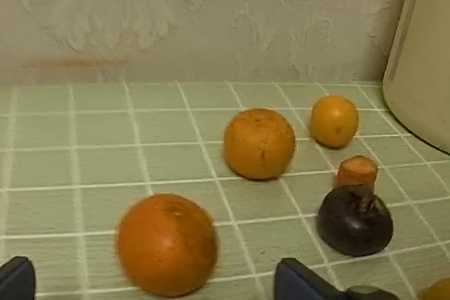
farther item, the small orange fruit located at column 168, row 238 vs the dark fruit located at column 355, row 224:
the dark fruit
